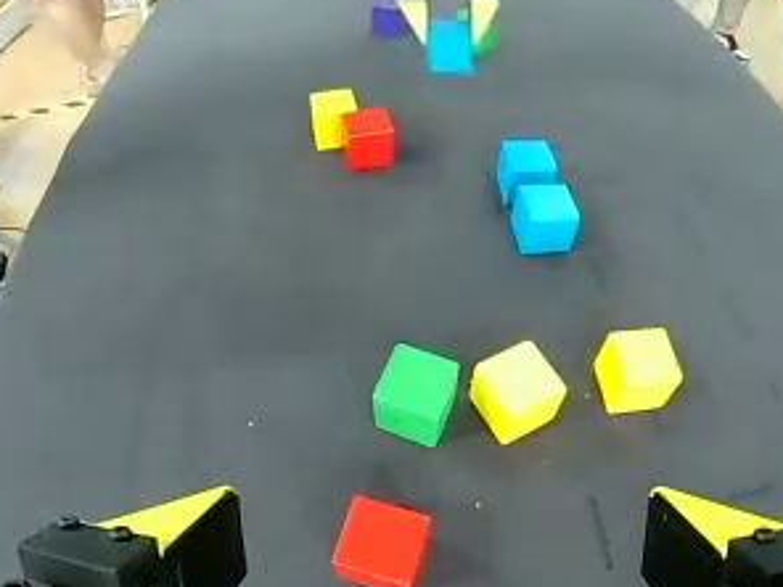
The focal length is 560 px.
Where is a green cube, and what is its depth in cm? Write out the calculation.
Position in the image: (413, 392)
Endpoints: (400, 434), (430, 352)
Apparent span = sqrt((430 - 400)**2 + (434 - 352)**2) = 87 px
True span ~ 3.8 cm
Depth = focal length * true span / apparent span = 560 * 3.8 / 87 = 24.5 cm
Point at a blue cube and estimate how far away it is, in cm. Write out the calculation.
Position in the image: (543, 207)
Endpoints: (546, 183), (546, 252)
Apparent span = 252 - 183 = 69 px
True span ~ 4.0 cm
Depth = focal length * true span / apparent span = 560 * 4.0 / 69 = 32.5 cm
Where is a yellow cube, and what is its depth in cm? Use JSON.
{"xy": [519, 392], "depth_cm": 23.6}
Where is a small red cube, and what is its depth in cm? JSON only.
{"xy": [384, 538], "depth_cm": 19.2}
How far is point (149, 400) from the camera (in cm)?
24.5
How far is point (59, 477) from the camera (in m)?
0.212
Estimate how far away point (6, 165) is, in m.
1.418
